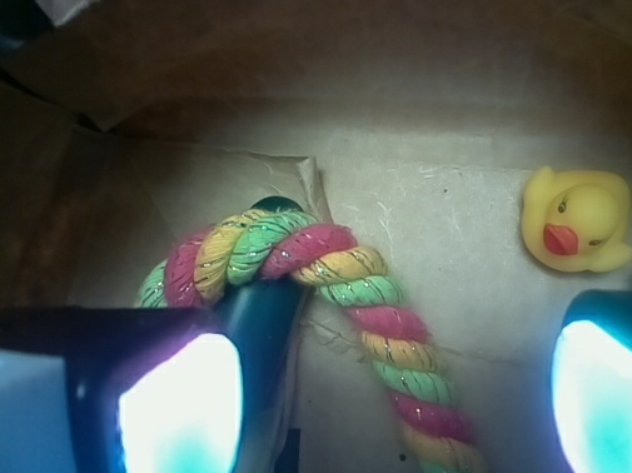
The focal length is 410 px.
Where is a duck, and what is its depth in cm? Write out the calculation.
Position in the image: (575, 217)
Edges: (521, 219), (628, 219)
Size in pixels = 628 - 521 = 107 px
Actual size ≈ 2.9 cm
Distance from the camera = focal length * actual size / size in pixels = 410 * 2.9 / 107 = 11.1 cm
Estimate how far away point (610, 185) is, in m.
0.114
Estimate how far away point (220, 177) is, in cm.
15.0
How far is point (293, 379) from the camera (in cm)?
12.8
